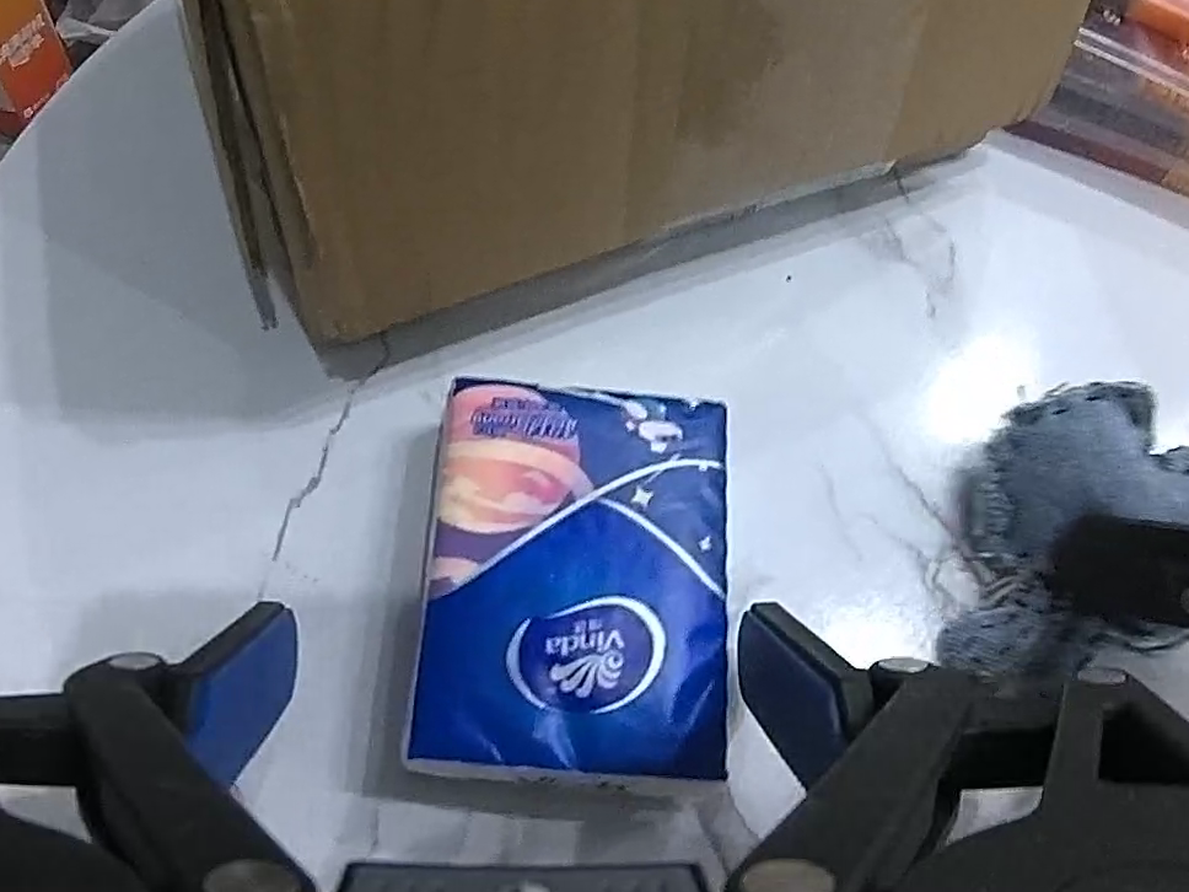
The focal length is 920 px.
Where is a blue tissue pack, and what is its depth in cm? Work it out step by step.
Location: (575, 613)
Edges: (427, 572), (725, 602)
Span in the image = √((725 - 427)² + (602 - 572)²) = 300 px
Actual span ≈ 5.0 cm
Distance = focal length · actual span / span in the image = 920 · 5.0 / 300 = 15.3 cm
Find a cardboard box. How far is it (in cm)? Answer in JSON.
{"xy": [458, 109], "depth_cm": 13.9}
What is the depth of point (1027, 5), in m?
0.172
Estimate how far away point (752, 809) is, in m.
0.152
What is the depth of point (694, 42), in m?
0.147
